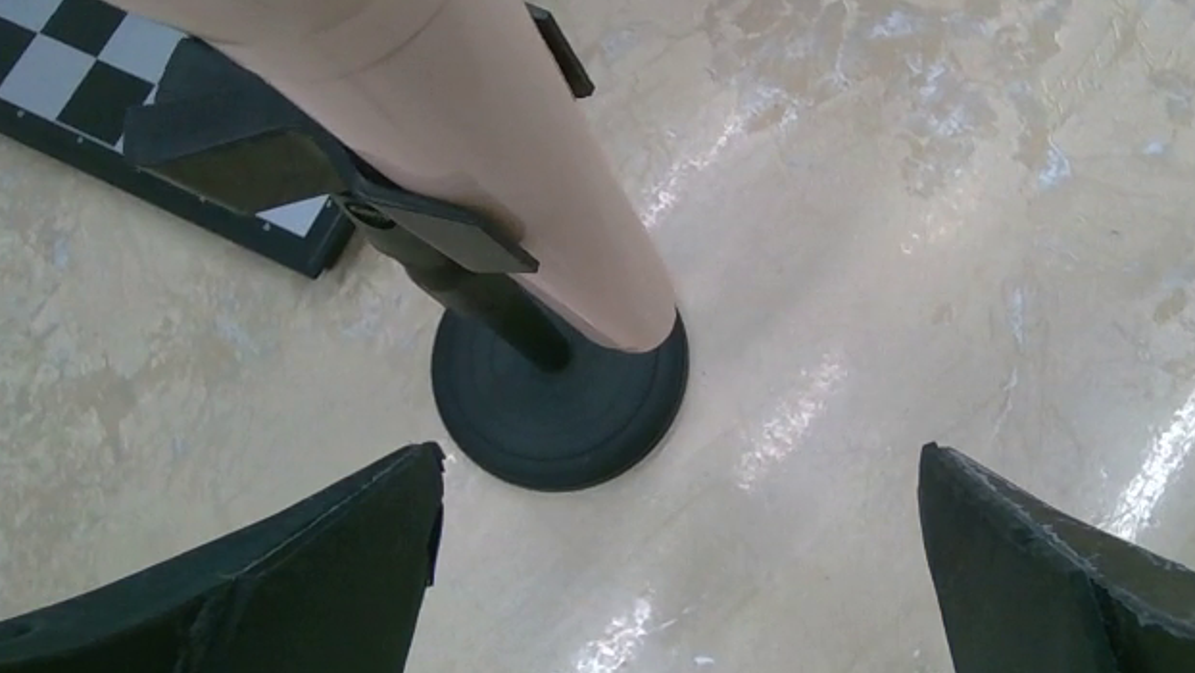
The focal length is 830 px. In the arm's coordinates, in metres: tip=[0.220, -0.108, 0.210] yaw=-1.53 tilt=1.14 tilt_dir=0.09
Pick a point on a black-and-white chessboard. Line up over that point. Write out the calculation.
Black-and-white chessboard: at (27, 54)
Spot straight below the gripper: (744, 533)
Error right in the picture ≈ -0.342 m
Error up in the picture ≈ 0.219 m
Picture right, in the arm's axes = (cos(yaw), sin(yaw)) = (cos(-1.53), sin(-1.53)) = (0.041, -0.999)
Picture up, in the arm's axes = (-sin(yaw), cos(yaw)) = (0.999, 0.041)
Move = error right × picture right + error up × picture up = -0.342 × (0.041, -0.999) + 0.219 × (0.999, 0.041) = (0.205, 0.351) m
Target = tip + move = (0.220, -0.108) + (0.205, 0.351) = (0.425, 0.243) m
Distance to move = √(0.205² + 0.351²) = 0.406 m
Lined up to begin with (within 0.02 m)? 0.406 ≥ 0.02, so no
